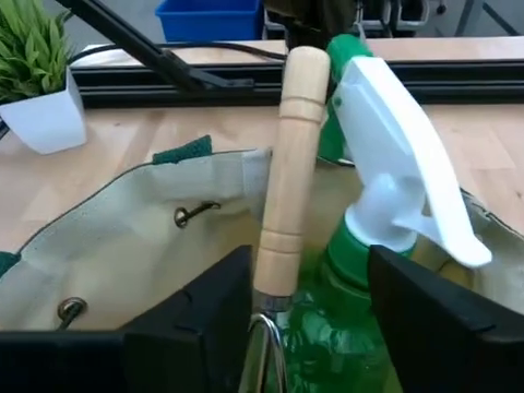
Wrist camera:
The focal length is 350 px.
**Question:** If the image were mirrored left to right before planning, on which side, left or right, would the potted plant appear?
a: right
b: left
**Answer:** a

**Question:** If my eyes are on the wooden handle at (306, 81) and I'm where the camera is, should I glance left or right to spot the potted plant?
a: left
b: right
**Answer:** a

